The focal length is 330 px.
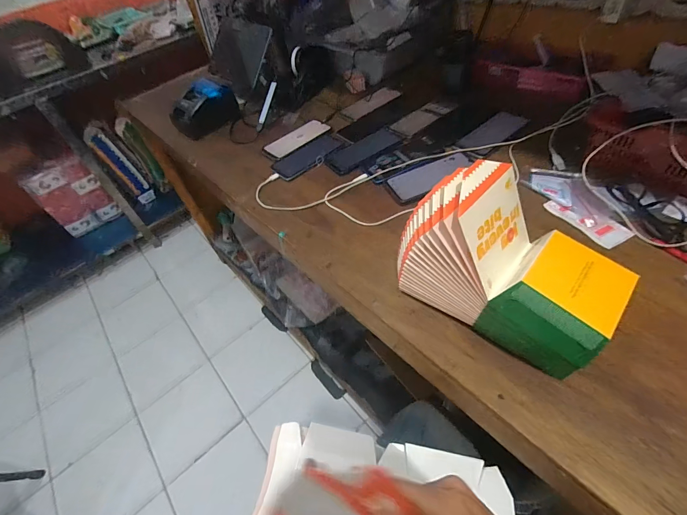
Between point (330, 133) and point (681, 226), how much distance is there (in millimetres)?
655

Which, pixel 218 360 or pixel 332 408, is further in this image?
pixel 218 360

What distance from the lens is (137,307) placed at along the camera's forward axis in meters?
1.611

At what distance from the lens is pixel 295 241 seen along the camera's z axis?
0.582 meters

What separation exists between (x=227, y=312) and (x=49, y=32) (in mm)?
1341

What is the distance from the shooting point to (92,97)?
1.491 meters

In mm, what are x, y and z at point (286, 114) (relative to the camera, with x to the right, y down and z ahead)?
(-152, -386, 894)

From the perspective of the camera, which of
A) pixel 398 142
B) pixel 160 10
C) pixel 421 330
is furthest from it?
pixel 160 10

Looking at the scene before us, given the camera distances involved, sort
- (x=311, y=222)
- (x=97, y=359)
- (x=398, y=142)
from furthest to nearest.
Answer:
1. (x=97, y=359)
2. (x=398, y=142)
3. (x=311, y=222)

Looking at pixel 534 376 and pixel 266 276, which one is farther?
pixel 266 276

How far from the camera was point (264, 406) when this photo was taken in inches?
47.54

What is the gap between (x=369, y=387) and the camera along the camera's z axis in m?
1.053

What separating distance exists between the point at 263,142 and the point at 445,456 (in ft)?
2.488

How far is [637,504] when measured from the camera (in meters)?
0.302

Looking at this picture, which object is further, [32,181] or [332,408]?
[32,181]

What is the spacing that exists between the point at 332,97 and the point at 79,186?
4.993 feet

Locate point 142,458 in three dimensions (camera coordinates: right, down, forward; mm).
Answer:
(-697, 700, 1155)

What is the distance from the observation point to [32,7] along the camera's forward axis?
5.351 feet

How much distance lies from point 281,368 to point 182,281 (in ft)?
2.296

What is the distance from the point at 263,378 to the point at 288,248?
3.417 feet

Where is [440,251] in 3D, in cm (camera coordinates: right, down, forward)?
(10.8, -0.7, 37.1)

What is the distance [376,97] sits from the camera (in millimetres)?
872

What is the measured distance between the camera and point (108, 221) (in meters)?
1.846
